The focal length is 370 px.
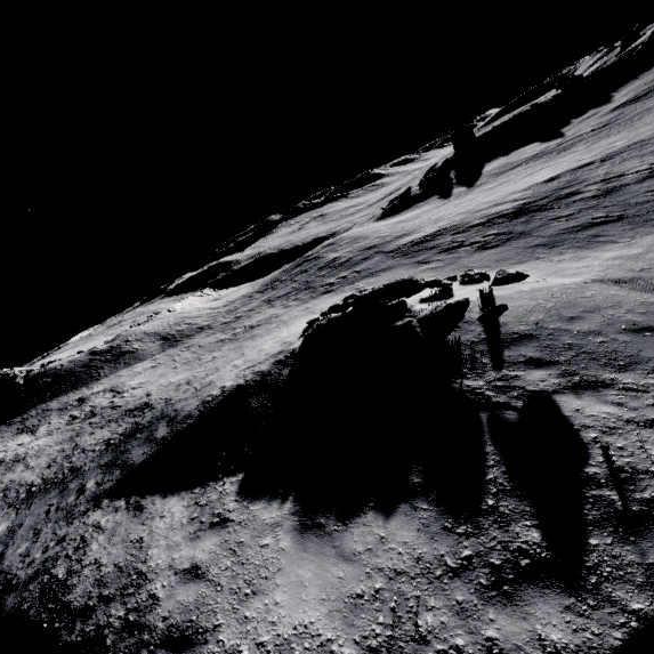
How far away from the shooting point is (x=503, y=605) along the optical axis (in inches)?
171

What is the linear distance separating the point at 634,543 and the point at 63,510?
48.3 ft

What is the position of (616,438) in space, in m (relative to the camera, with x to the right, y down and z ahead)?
(4.51, 1.74, 5.79)

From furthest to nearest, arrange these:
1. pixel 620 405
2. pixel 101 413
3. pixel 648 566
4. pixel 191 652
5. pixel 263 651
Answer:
pixel 101 413
pixel 620 405
pixel 191 652
pixel 263 651
pixel 648 566

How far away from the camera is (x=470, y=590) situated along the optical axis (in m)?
4.62

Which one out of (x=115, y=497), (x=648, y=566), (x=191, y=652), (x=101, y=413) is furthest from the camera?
(x=101, y=413)

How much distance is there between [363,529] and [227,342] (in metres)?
18.1

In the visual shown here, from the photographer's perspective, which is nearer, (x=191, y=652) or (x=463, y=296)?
(x=191, y=652)

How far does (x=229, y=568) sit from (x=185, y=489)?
139 inches

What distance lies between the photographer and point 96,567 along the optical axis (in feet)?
25.4

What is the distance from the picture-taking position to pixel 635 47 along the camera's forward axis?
48.3 meters

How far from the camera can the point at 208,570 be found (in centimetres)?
655

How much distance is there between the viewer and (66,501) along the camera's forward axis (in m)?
12.2

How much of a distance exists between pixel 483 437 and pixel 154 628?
21.1 feet

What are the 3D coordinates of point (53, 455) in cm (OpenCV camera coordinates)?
(-1383, 650, 1794)

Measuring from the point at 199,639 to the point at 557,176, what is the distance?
26.9 meters

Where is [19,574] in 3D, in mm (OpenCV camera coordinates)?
(-7944, 6404, 9121)

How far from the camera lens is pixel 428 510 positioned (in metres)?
5.84

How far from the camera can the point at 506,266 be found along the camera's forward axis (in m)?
14.0

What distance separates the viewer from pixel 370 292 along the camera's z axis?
12410mm

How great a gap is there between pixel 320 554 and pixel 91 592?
5020mm

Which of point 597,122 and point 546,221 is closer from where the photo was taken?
point 546,221
